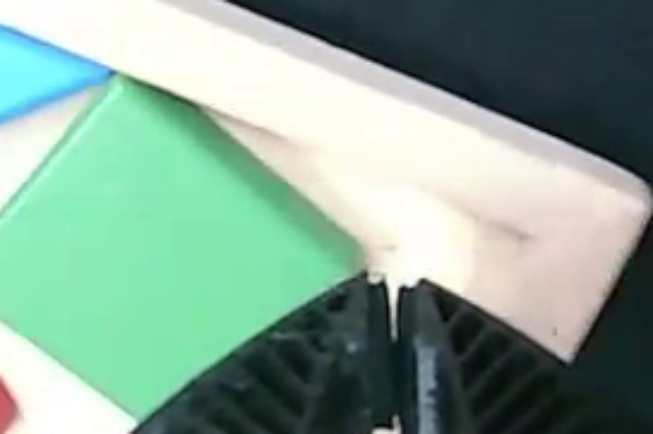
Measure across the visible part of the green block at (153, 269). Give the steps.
Physical size ≈ 3.7 cm
Endpoints: (70, 368), (251, 154)
Apparent size = √((251 - 70)² + (368 - 154)²) = 280 px
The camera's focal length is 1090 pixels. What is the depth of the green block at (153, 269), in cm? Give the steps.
Depth = focal length · physical size / apparent size = 1090 · 3.7 / 280 = 14.4 cm
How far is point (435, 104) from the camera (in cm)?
12.7
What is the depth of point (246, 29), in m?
0.124
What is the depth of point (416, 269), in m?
0.139
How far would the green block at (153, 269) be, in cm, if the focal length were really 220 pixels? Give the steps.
Depth = focal length · physical size / apparent size = 220 · 3.7 / 280 = 2.9 cm
